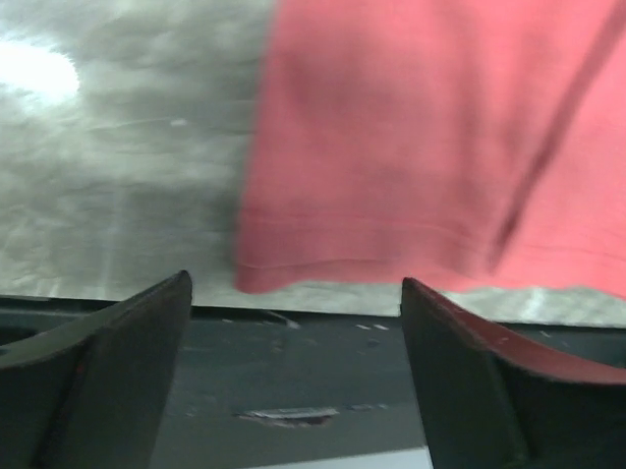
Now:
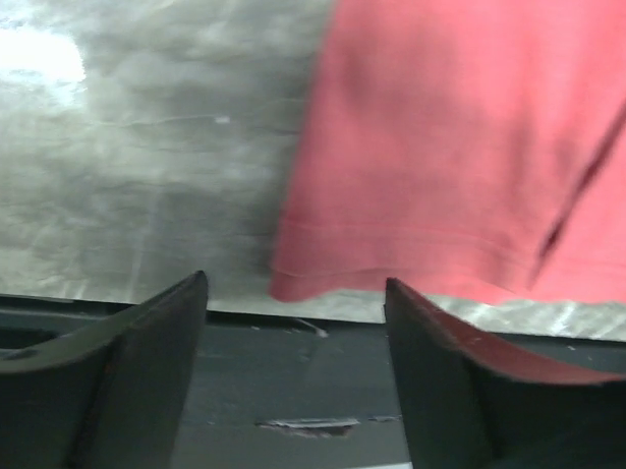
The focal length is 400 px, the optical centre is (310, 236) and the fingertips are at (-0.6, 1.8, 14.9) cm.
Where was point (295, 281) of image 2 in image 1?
[259, 274]
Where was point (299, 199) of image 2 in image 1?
[257, 195]
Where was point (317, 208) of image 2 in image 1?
[274, 203]
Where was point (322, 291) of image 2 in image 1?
[287, 283]
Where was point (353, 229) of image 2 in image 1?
[313, 222]
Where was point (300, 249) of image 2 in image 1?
[261, 243]
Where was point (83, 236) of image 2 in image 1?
[54, 236]
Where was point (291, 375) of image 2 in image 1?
[266, 367]
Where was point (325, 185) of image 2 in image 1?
[280, 181]
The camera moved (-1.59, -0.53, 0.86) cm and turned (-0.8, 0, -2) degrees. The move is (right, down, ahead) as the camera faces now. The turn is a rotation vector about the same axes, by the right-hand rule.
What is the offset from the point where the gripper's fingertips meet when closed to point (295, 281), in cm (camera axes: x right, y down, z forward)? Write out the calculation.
Same point in image 1: (259, 274)
Lens distortion: small
With the camera's turn undone = (259, 274) rotated by (0.8, 0, 2) degrees = (258, 267)
Parallax in x = 258 - 295 = -37 px
Pixels from centre = 258 - 310 = -52 px
Depth = (focal length * move right - pixels from centre * move ahead) / parallax = (400 * (-1.59) - (-52) * 0.86) / (-37) = (-636 - (-44.72)) / (-37) = -591.28 / (-37) = 16.0 cm
Right of the camera = (x - centre x) * depth / focal length = (295 - 310) * 16.0 / 400 = -0.6 cm
Down from the camera = (y - centre y) * depth / focal length = (281 - 236) * 16.0 / 400 = 1.8 cm
From the fingertips = (right, down, depth) - fingertips = (-0.6, 1.8, 16.0) - (-0.6, 1.8, 14.9) = (0.0, 0.0, 1.1) cm
Between the fingers? maybe
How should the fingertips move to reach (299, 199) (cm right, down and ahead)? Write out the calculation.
Same point in image 1: (257, 195)
Lens distortion: small
With the camera's turn undone = (257, 195) rotated by (0.8, 0, 2) degrees = (258, 188)
Parallax in x = 258 - 299 = -41 px
Pixels from centre = 258 - 310 = -52 px
Depth = (focal length * move right - pixels from centre * move ahead) / parallax = (400 * (-1.59) - (-52) * 0.86) / (-41) = (-636 - (-44.72)) / (-41) = -591.28 / (-41) = 14.4 cm
Right of the camera = (x - centre x) * depth / focal length = (299 - 310) * 14.4 / 400 = -0.4 cm
Down from the camera = (y - centre y) * depth / focal length = (199 - 236) * 14.4 / 400 = -1.3 cm
From the fingertips = (right, down, depth) - fingertips = (-0.4, -1.3, 14.4) - (-0.6, 1.8, 14.9) = (0.2, -3.1, -0.5) cm
Between the fingers? no
